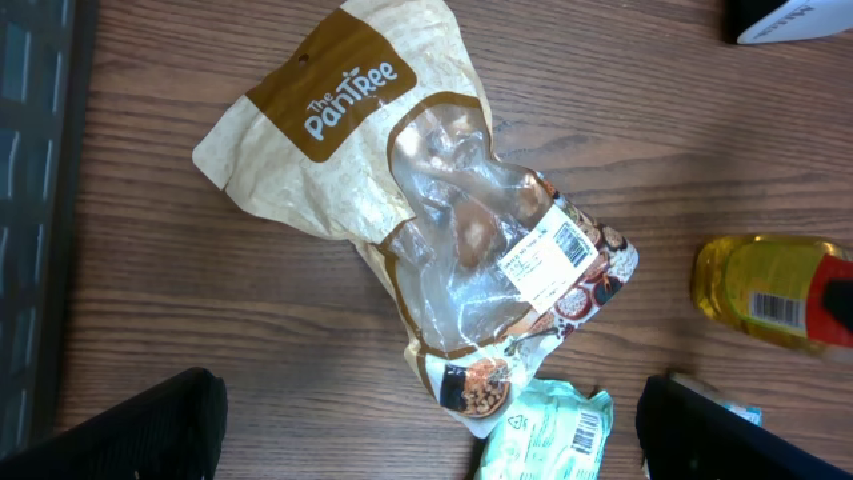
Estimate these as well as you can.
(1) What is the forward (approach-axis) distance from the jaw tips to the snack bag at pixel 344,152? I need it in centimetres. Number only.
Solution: 12.6
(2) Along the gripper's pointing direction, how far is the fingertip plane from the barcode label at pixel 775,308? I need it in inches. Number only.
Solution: 4.5
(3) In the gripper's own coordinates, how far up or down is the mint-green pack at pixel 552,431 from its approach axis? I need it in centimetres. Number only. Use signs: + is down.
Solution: 14.5
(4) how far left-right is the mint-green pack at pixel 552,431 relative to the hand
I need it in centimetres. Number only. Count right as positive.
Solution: 7.5
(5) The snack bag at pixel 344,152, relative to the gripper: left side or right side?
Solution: left
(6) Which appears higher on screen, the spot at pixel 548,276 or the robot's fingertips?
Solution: the spot at pixel 548,276
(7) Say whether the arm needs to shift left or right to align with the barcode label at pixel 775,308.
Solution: right
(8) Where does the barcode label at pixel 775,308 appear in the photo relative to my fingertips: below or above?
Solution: above
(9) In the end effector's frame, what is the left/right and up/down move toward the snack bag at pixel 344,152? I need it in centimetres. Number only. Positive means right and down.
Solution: (-3.8, -2.1)
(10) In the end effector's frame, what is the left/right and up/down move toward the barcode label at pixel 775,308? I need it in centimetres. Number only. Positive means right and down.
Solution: (18.0, 5.7)
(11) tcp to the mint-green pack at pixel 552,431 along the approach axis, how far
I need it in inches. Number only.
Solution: 4.4
